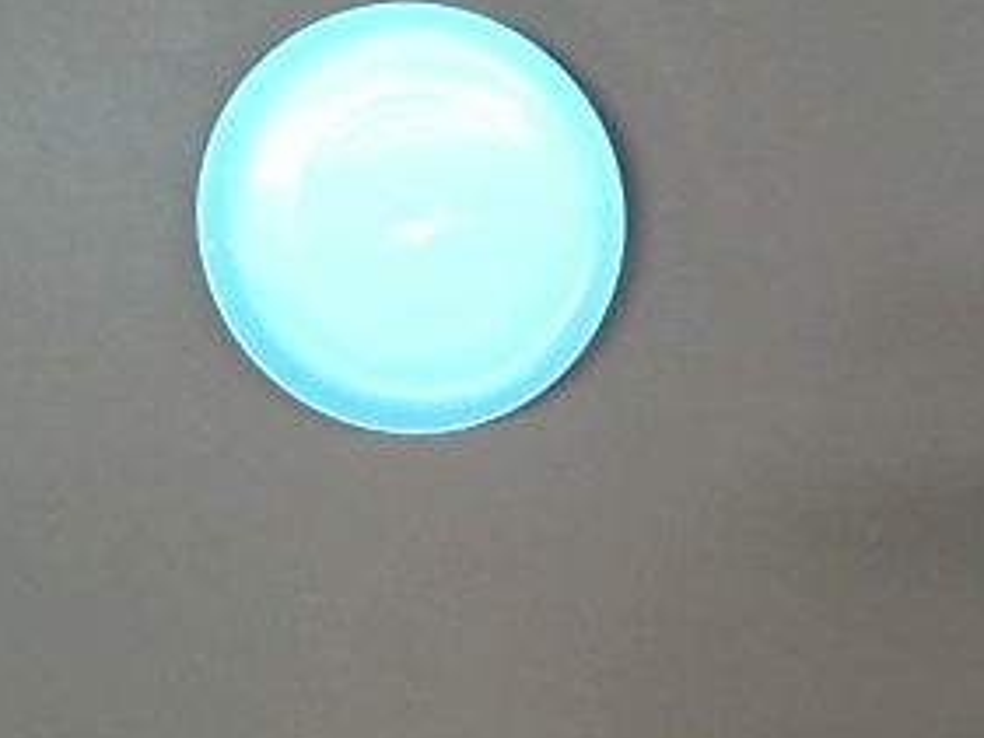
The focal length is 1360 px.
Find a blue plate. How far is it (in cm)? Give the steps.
Location: (411, 218)
Endpoints: (258, 63), (565, 370)
Size in pixels = sqrt((565 - 258)^2 + (370 - 63)^2) = 434 px
Actual size: about 18.5 cm
Depth = focal length * actual size / size in pixels = 1360 * 18.5 / 434 = 58.0 cm
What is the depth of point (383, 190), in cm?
59.3
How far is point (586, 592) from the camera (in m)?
0.627
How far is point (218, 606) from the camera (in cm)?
63.1
